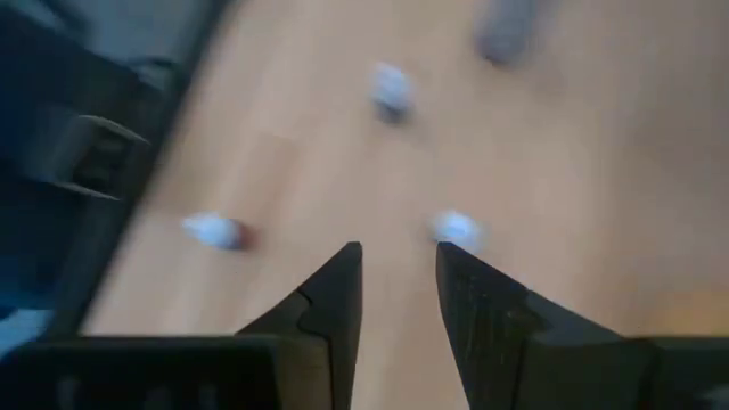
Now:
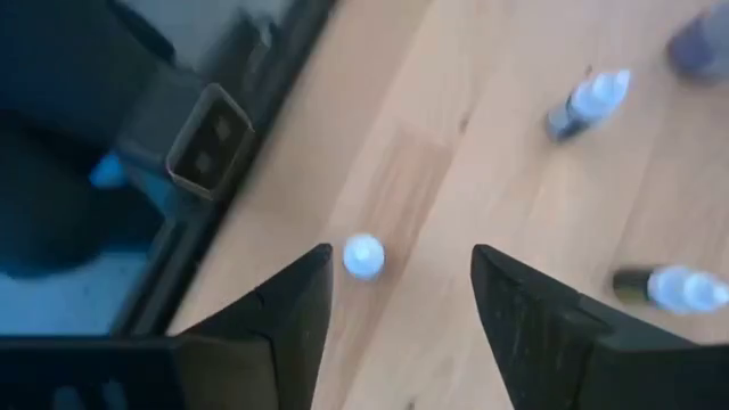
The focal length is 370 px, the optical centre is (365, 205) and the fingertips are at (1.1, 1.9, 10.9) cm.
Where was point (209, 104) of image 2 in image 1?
[90, 128]
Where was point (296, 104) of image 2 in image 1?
[185, 121]
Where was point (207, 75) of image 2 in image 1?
[88, 107]
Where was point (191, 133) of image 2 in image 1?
[82, 152]
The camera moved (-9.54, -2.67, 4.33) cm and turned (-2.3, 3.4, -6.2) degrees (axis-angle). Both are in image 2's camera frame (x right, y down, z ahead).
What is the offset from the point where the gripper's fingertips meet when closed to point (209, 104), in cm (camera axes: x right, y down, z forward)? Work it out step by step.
In image 1: (90, 128)
Lens distortion: small
With the camera's turn undone = (90, 128) rotated by (2.3, -3.4, 6.2) degrees = (63, 76)
Shift in x = 63 - 209 = -146 px
Pixels from centre = 63 - 365 = -302 px
Depth = (focal length * move right - pixels from centre * move ahead) / shift = (370 * (-9.54) - (-302) * 4.33) / (-146) = (-3529.8 - (-1307.66)) / (-146) = -2222.14 / (-146) = 15.2 cm
Right of the camera = (x - centre x) * depth / focal length = (209 - 365) * 15.2 / 370 = -6.4 cm
Down from the camera = (y - centre y) * depth / focal length = (104 - 205) * 15.2 / 370 = -4.1 cm
From the fingertips = (right, down, depth) - fingertips = (-6.4, -4.1, 15.2) - (1.1, 1.9, 10.9) = (-7.5, -6.0, 4.3) cm
If I closed now, would that point be between the fingertips? no
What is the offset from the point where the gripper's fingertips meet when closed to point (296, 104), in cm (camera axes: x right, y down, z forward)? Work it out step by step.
In image 1: (185, 121)
Lens distortion: small
With the camera's turn undone = (185, 121) rotated by (2.3, -3.4, 6.2) degrees = (166, 81)
Shift in x = 166 - 296 = -130 px
Pixels from centre = 166 - 365 = -199 px
Depth = (focal length * move right - pixels from centre * move ahead) / shift = (370 * (-9.54) - (-199) * 4.33) / (-130) = (-3529.8 - (-861.67)) / (-130) = -2668.13 / (-130) = 20.5 cm
Right of the camera = (x - centre x) * depth / focal length = (296 - 365) * 20.5 / 370 = -3.8 cm
Down from the camera = (y - centre y) * depth / focal length = (104 - 205) * 20.5 / 370 = -5.6 cm
From the fingertips = (right, down, depth) - fingertips = (-3.8, -5.6, 20.5) - (1.1, 1.9, 10.9) = (-4.9, -7.5, 9.6) cm
If I closed now, would that point be between the fingertips? no
